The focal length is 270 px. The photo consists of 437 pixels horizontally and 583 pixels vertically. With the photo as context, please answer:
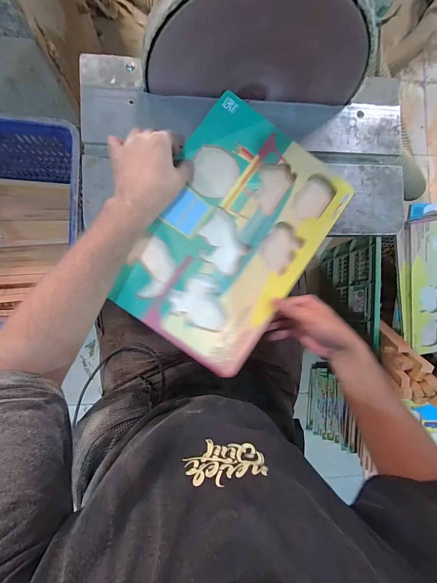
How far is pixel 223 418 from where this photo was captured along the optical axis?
374 mm

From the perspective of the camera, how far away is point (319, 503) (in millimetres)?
257

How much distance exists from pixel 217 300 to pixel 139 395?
0.216 m

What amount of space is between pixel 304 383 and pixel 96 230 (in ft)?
2.903

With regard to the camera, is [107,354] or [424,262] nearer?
[107,354]

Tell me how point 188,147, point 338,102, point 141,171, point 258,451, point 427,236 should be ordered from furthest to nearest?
1. point 427,236
2. point 338,102
3. point 188,147
4. point 258,451
5. point 141,171

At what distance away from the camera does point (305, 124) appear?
420 millimetres

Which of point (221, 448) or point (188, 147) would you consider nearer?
point (221, 448)

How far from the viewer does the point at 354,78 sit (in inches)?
15.17

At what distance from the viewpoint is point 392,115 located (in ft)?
1.421

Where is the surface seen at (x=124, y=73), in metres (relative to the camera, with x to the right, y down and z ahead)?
(-0.136, -0.314, 0.382)

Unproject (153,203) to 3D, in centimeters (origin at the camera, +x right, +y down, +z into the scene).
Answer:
(-7.5, -10.2, 30.7)

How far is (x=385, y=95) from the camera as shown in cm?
44.0

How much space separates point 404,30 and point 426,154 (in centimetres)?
52.0

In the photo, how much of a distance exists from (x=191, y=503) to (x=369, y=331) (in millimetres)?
608

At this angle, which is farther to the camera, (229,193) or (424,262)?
(424,262)

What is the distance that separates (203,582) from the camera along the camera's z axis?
171 millimetres

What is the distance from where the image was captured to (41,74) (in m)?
0.528

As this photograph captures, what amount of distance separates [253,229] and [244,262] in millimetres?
51

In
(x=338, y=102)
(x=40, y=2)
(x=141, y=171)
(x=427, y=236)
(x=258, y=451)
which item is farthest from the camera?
(x=427, y=236)

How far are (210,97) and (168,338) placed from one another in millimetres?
374

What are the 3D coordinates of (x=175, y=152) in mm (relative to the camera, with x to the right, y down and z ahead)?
(-60, -196, 373)

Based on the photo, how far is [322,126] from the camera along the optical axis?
0.422m
